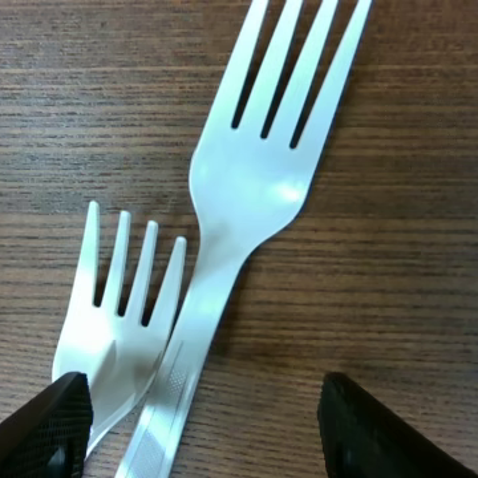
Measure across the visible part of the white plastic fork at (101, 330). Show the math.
Physical size ≈ 2.7 cm
Edge pixels: (65, 322), (164, 345)
Size in the image = sqrt((164 - 65)^2 + (345 - 322)^2) = 102 px
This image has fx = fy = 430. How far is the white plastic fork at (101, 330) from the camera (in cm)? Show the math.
Distance from the camera = focal length * physical size / size in the image = 430 * 2.7 / 102 = 11.4 cm
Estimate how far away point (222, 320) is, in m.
0.11
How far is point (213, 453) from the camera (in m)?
0.11
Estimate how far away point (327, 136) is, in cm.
10.0
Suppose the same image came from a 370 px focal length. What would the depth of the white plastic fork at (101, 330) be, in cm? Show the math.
Distance from the camera = focal length * physical size / size in the image = 370 * 2.7 / 102 = 9.8 cm
